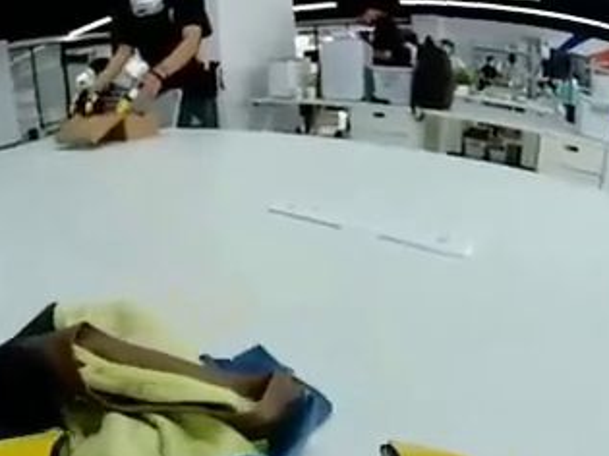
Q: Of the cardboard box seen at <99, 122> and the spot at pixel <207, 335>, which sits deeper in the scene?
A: The cardboard box seen at <99, 122>
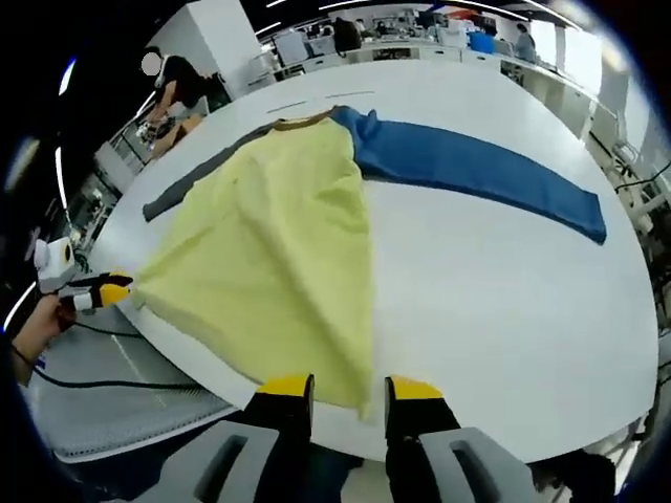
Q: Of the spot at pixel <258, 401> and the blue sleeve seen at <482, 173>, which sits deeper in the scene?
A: The blue sleeve seen at <482, 173>
